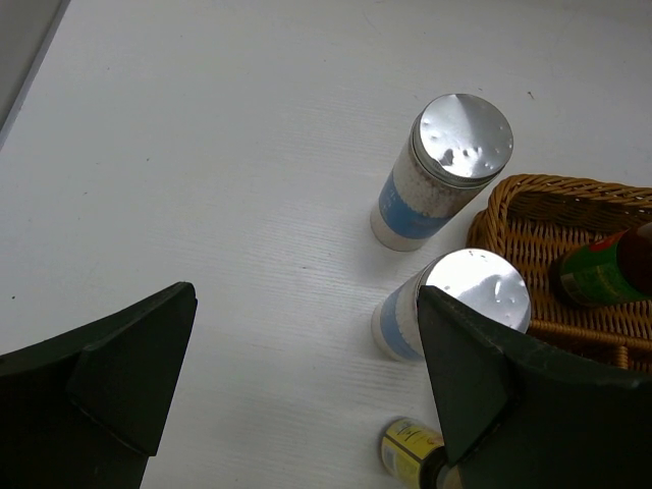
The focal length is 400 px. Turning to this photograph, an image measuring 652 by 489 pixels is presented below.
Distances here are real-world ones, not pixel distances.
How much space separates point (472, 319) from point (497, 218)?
23.4cm

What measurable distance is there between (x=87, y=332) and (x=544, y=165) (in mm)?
429

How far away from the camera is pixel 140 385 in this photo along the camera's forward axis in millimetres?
106

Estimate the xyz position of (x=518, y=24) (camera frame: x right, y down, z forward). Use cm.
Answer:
(22.8, -25.5, 45.2)

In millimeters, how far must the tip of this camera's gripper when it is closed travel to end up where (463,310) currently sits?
59

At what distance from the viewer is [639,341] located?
0.291m

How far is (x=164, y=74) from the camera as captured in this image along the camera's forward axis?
0.409 metres

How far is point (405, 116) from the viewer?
40.8cm

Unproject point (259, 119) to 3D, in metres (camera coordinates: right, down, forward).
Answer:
(-0.059, -0.128, 0.398)

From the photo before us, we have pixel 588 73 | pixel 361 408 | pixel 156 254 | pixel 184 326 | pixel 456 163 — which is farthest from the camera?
pixel 588 73

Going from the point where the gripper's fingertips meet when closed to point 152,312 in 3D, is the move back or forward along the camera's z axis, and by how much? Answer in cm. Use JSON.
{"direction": "back", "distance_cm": 3.5}

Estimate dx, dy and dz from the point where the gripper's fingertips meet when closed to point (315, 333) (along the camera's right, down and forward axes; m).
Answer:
(0.003, 0.056, 0.190)

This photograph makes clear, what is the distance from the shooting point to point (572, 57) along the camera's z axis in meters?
0.443

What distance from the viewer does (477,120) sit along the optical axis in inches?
9.27

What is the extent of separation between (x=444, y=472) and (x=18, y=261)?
0.372m

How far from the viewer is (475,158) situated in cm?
22.9

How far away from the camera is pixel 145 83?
0.405m

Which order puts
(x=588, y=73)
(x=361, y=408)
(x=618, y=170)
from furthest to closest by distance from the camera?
(x=588, y=73) → (x=618, y=170) → (x=361, y=408)

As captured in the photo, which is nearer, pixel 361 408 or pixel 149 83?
pixel 361 408

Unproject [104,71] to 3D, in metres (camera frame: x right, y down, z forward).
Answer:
(-0.220, -0.182, 0.407)

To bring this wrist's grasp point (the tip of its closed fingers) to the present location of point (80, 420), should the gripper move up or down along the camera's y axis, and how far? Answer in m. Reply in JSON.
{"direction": "down", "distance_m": 0.018}

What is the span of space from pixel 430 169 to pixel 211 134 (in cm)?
24.1

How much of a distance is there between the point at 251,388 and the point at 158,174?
213 millimetres

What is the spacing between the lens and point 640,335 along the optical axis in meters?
0.349

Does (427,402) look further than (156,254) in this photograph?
No

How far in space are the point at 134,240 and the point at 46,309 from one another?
91mm
